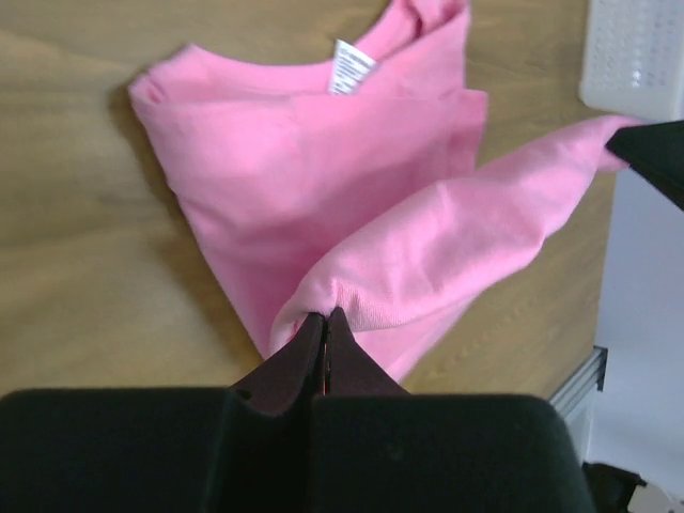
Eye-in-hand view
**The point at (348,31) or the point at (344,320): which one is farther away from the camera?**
The point at (348,31)

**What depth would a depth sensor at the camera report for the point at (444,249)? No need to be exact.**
192 mm

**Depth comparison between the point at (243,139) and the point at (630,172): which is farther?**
The point at (630,172)

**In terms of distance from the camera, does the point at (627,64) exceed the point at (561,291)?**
No

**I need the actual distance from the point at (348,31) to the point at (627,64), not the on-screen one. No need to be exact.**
352 mm

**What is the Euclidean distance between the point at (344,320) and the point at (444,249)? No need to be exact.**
83 mm

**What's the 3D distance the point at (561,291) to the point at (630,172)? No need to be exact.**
237 mm

